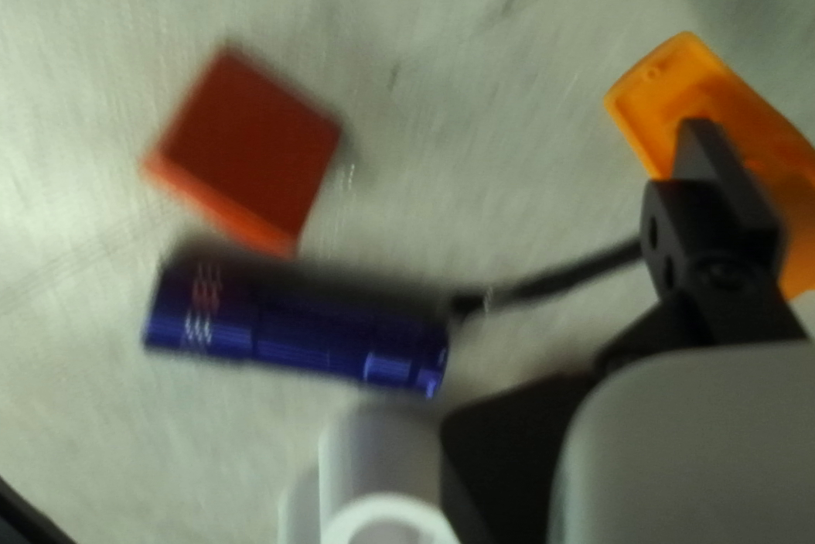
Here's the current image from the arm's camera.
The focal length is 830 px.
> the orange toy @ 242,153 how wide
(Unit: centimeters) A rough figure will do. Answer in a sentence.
The orange toy @ 242,153 is roughly 4 cm across.
